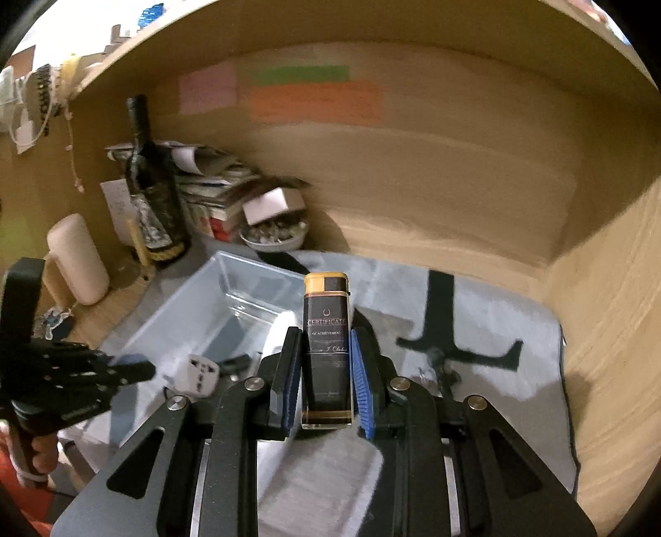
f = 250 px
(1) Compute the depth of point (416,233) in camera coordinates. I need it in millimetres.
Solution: 381 mm
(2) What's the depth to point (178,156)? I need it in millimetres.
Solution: 291 mm
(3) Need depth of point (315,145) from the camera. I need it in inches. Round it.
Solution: 14 in
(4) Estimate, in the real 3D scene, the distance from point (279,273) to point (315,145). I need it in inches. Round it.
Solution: 9 in
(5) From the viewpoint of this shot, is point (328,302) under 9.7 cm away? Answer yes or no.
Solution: no
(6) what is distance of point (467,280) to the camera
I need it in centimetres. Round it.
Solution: 34 cm
